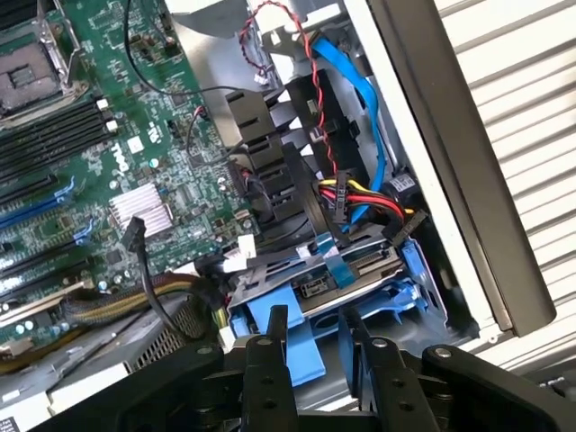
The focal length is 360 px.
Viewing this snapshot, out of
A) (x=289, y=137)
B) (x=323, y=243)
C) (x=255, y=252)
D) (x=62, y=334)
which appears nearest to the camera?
(x=323, y=243)

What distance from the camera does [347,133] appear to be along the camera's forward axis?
9.89 inches

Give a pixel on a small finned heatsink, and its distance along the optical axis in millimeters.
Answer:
[139, 207], 326 millimeters

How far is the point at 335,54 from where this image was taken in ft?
0.655

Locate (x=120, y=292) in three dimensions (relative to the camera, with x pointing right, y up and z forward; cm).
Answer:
(-12.3, -5.4, 25.8)

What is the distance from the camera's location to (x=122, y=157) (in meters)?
0.330

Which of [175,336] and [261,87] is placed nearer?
[175,336]

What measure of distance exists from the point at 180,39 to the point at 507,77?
0.332 m

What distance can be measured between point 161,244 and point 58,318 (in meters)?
0.119

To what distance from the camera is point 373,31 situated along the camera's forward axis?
0.601 feet

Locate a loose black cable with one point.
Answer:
(148, 278)

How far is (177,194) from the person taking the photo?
33.4 centimetres

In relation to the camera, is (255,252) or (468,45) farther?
(468,45)

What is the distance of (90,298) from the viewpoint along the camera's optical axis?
266mm

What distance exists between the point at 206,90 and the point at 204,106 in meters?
0.022

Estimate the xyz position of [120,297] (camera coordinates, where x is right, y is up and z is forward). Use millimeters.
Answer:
(-121, -56, 254)

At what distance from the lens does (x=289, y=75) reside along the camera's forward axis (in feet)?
0.828

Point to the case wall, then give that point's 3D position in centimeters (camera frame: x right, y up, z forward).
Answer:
(442, 153), at (8.2, 3.5, 18.6)

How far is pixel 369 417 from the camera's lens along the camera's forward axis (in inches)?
3.07

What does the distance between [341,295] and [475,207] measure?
0.287 feet
